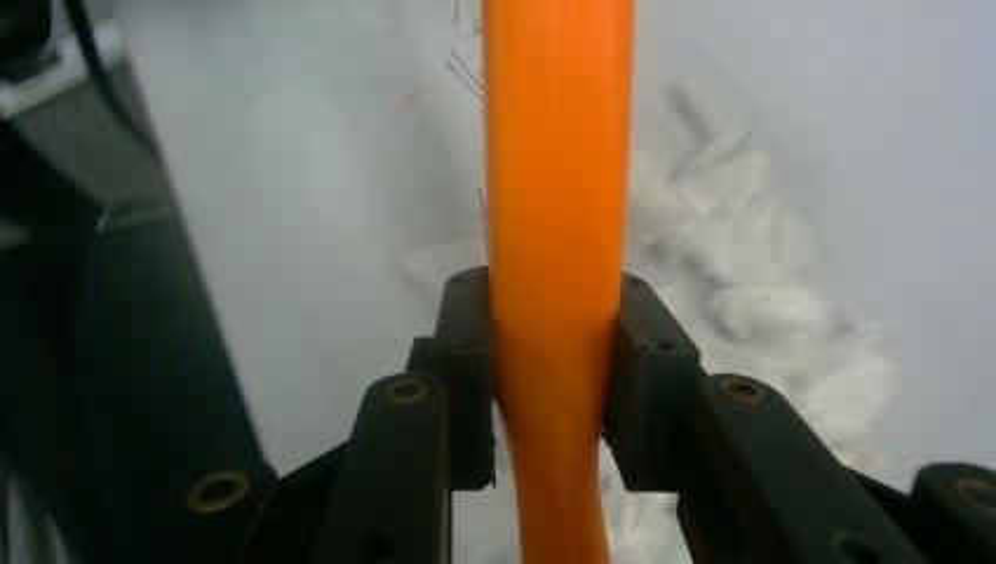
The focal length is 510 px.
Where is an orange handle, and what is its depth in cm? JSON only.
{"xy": [560, 236], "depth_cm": 8.0}
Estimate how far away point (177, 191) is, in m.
0.237
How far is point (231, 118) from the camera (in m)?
0.244
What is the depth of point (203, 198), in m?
0.236
